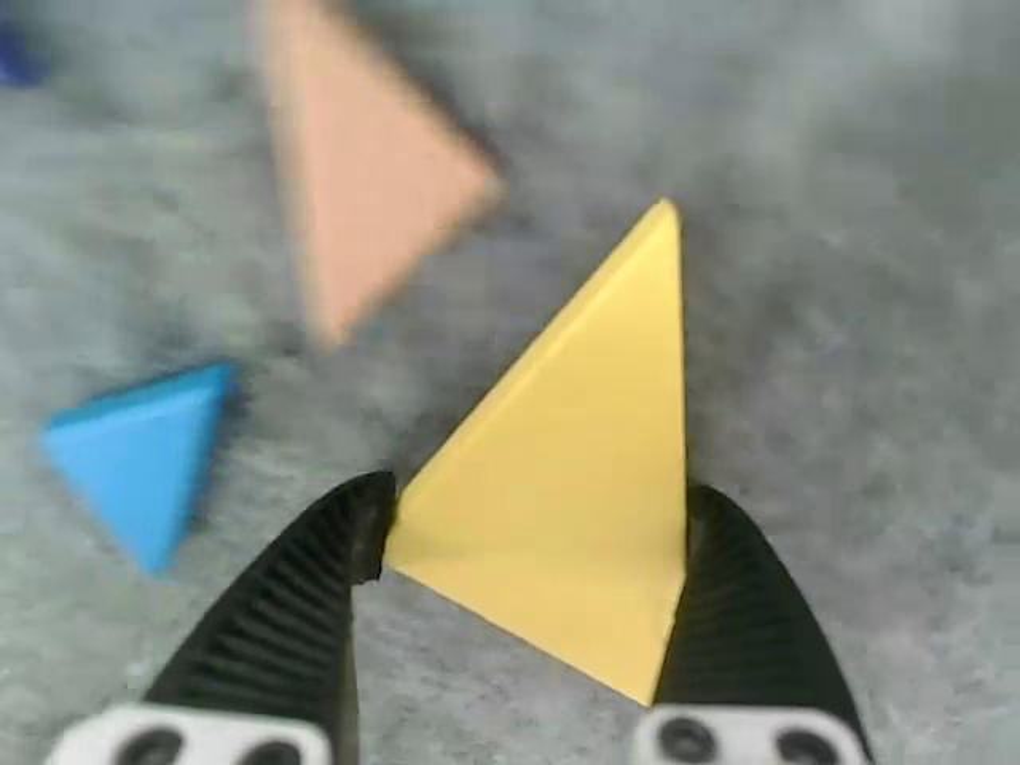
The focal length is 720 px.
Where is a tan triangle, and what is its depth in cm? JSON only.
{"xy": [359, 207], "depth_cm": 9.7}
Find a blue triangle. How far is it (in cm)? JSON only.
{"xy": [136, 455], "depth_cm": 11.6}
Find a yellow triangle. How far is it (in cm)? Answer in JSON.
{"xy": [576, 477], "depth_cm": 11.1}
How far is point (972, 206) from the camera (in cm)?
9.0
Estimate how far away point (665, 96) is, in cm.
8.7
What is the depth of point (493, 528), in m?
0.116
